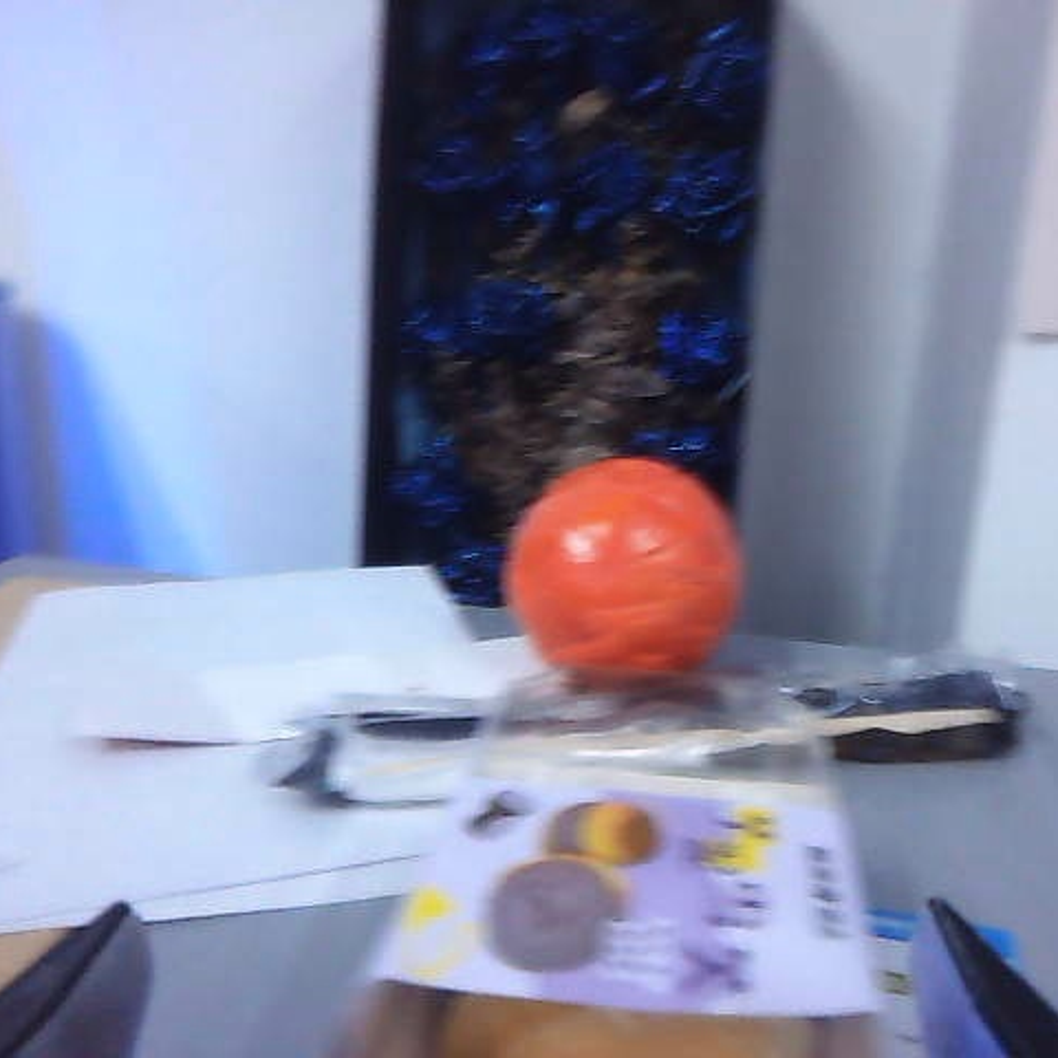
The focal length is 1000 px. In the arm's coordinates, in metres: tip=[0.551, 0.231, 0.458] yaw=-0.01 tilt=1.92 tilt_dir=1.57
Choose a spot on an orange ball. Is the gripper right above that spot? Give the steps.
Orange ball: at (624, 556)
Going straight down, the gripper lands: below the image
Offset right in the image ≈ 0.005 m
Offset up in the image ≈ 0.208 m
Image right, in the arm's axes = (cos(yaw), sin(yaw)) = (cos(-0.01), sin(-0.01)) = (1.000, -0.010)
Image up, in the arm's axes = (-sin(yaw), cos(yaw)) = (0.010, 1.000)
Move = offset right × image right + offset up × image up = 0.005 × (1.000, -0.010) + 0.208 × (0.010, 1.000) = (0.007, 0.208) m
Goal = tip + move = (0.551, 0.231) + (0.007, 0.208) = (0.558, 0.439) m
Distance to move = √(0.007² + 0.208²) = 0.208 m
Lined up (within 0.02 m)? 0.208 ≥ 0.02, so no
